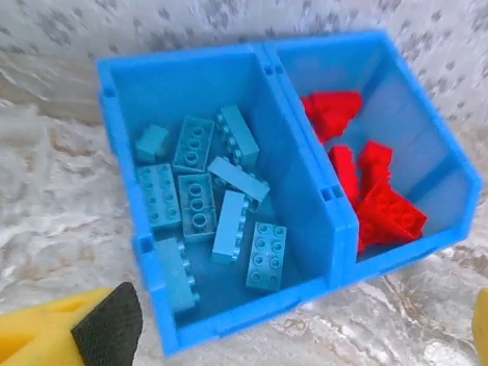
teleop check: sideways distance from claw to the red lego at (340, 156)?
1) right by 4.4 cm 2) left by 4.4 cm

1

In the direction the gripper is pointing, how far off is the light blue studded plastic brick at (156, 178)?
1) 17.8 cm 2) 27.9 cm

2

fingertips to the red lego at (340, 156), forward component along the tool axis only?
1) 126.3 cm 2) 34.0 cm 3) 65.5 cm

2

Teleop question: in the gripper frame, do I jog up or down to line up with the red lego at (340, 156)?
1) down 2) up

1

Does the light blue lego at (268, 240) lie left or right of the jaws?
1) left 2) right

1

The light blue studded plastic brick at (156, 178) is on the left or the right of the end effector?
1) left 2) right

1

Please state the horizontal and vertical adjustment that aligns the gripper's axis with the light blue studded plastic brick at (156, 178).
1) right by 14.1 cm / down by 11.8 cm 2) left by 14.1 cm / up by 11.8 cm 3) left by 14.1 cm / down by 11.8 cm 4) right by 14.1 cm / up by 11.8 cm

3

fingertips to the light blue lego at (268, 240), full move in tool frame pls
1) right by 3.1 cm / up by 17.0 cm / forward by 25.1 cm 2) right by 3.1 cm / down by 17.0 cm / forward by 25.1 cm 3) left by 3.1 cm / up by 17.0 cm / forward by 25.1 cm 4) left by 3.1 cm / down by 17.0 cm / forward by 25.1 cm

4

